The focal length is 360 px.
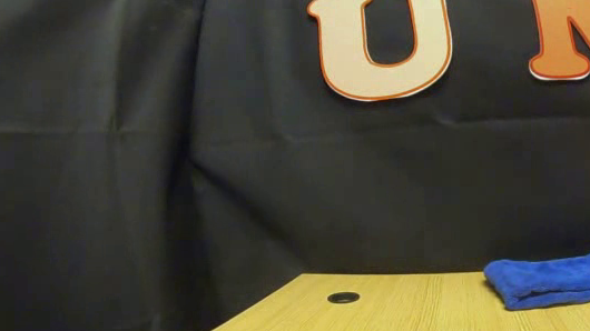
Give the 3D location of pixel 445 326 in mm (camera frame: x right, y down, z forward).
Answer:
(206, 260, 423)

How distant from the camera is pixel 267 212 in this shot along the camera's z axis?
2.702 feet

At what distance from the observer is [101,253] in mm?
555

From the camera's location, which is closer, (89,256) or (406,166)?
(89,256)

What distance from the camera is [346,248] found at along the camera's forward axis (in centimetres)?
74.6

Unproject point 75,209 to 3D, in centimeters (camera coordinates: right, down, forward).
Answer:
(-38.7, 7.2, 53.1)

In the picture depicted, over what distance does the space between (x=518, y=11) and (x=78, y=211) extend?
915 mm

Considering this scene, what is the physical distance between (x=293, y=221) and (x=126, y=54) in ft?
1.86

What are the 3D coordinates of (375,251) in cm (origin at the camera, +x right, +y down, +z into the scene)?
(16.7, 20.7, 71.6)

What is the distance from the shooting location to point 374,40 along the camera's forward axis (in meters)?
0.71

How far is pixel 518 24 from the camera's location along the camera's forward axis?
549 mm

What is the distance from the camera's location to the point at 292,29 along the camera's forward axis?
0.82m

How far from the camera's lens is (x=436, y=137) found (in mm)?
642

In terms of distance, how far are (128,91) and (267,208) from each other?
1.423 ft

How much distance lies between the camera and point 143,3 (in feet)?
2.36

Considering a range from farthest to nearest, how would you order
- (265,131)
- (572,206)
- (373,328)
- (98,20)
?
1. (265,131)
2. (98,20)
3. (572,206)
4. (373,328)

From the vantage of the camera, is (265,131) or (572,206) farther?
(265,131)

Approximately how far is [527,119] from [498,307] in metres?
0.39

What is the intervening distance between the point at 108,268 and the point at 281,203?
41.2cm

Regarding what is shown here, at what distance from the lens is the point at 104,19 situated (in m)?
0.62

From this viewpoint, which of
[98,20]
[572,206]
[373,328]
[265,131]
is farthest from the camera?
[265,131]

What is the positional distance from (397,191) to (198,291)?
0.52 metres

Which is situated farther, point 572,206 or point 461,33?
point 461,33
